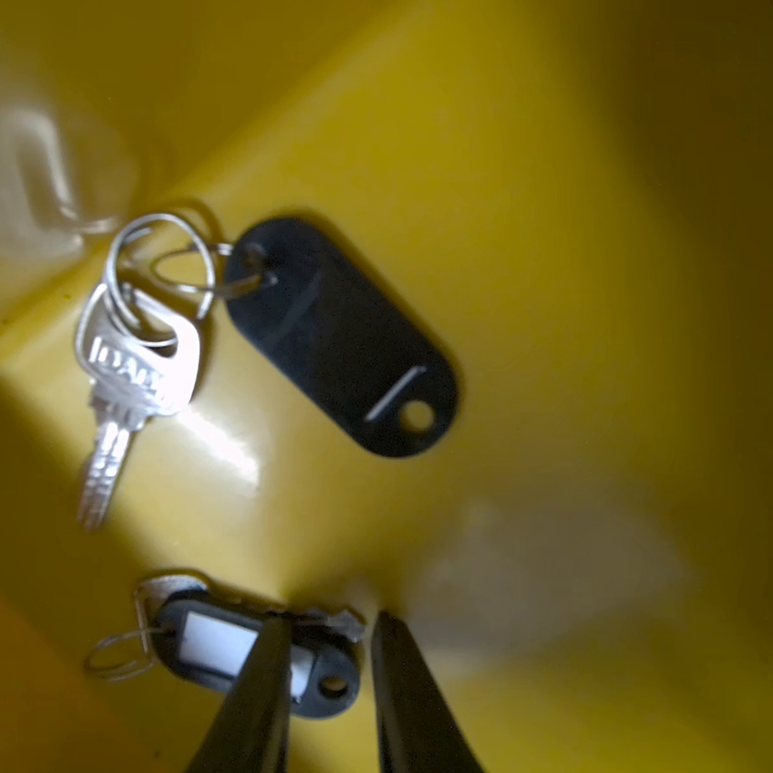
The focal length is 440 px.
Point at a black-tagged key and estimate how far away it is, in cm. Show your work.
Position in the image: (317, 320)
Opposite edges: (238, 239), (438, 439)
Span in the image = sqrt((438 - 238)^2 + (439 - 239)^2) = 283 px
Real span: about 5.0 cm
Depth = focal length * real span / span in the image = 440 * 5.0 / 283 = 7.8 cm
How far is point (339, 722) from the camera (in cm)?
10.7
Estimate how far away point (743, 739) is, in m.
0.099
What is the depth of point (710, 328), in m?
0.075
